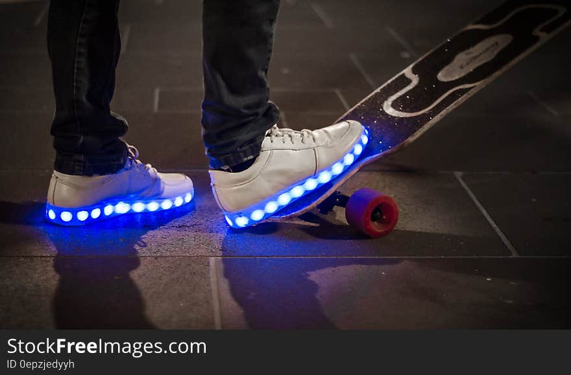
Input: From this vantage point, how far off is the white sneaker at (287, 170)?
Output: 6 feet
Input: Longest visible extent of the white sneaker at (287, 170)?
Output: 1 foot
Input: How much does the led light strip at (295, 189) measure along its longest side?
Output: 1 foot
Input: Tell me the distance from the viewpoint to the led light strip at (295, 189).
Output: 6 feet
